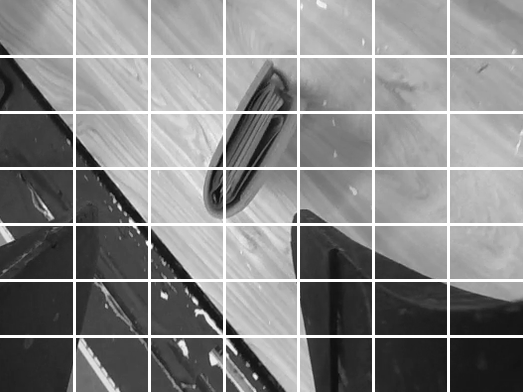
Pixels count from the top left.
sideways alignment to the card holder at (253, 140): right by 3 cm
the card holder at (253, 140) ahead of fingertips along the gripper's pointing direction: 9 cm
